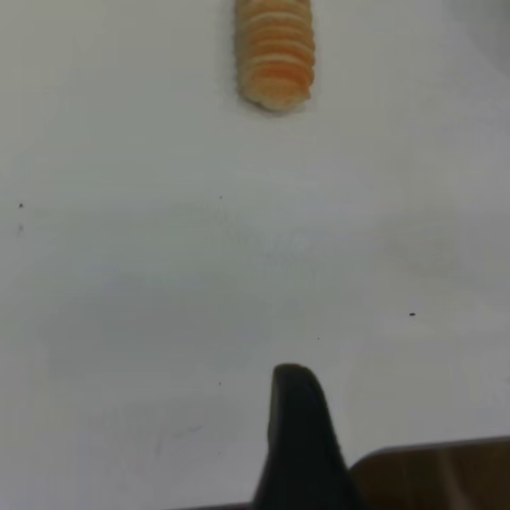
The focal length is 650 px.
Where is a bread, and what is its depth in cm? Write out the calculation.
Pixel: (274, 34)
Edge pixels: (236, 55), (313, 55)
Size in the image = 313 − 236 = 77 px
True size ≈ 6.5 cm
Depth = focal length × true size ÷ size in the image = 650 × 6.5 ÷ 77 = 54.9 cm
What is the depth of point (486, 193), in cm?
51.3
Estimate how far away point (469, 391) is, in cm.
44.1
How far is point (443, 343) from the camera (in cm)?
45.7
